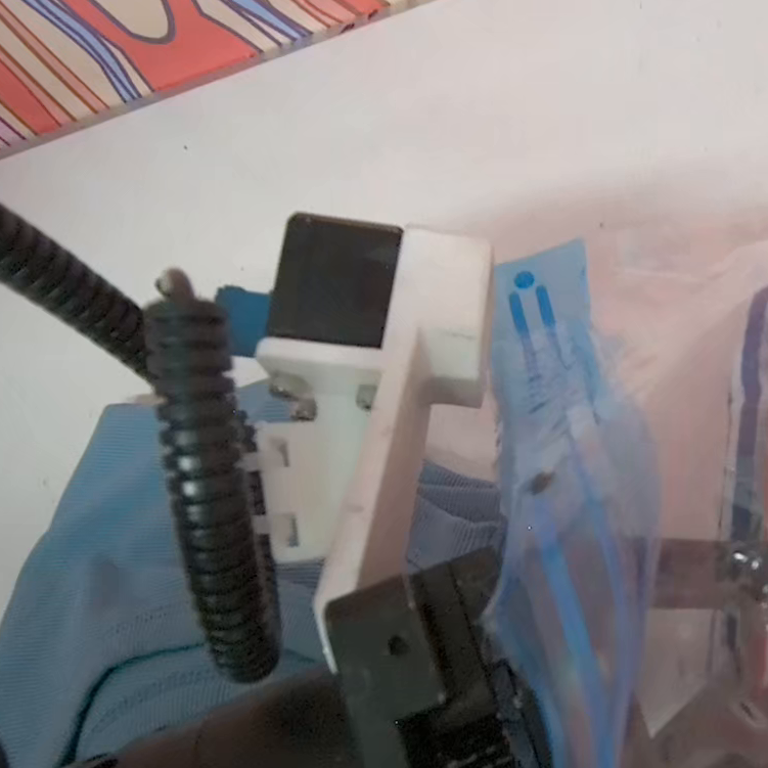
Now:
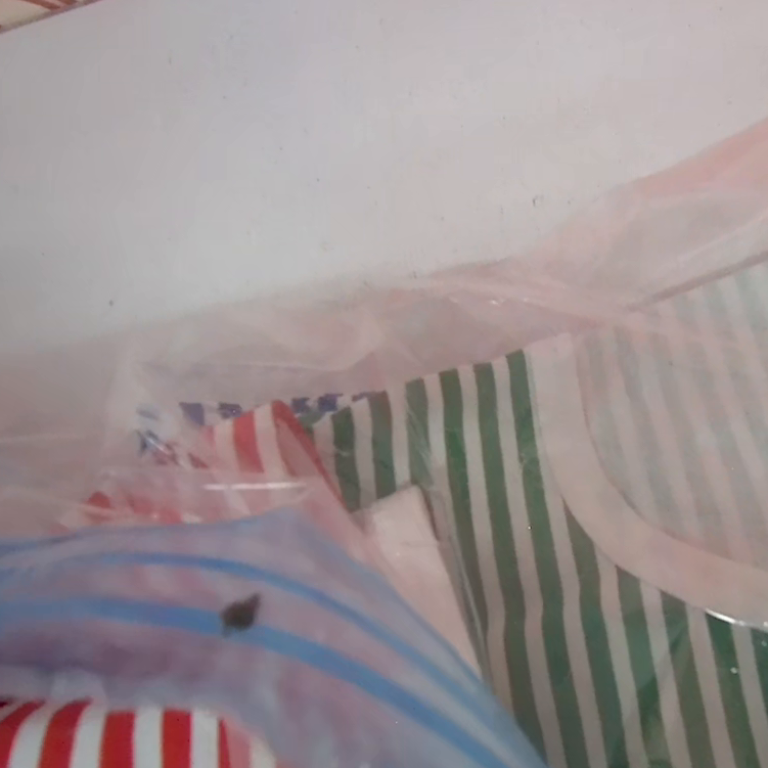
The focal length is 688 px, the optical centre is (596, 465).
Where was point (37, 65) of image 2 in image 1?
[510, 14]
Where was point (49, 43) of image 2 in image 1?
out of view
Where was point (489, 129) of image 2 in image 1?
out of view
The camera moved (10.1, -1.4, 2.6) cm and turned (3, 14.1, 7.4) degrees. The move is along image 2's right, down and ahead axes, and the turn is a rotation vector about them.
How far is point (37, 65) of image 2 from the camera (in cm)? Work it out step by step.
Match in image 1: (510, 14)
Lens distortion: small, but non-square pixels can throw off triangulation
Estimated depth ≈ 32.1 cm
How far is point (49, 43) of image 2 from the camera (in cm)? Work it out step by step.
Match in image 1: out of view, so can't triangulate
Estimated depth ≈ 32.5 cm
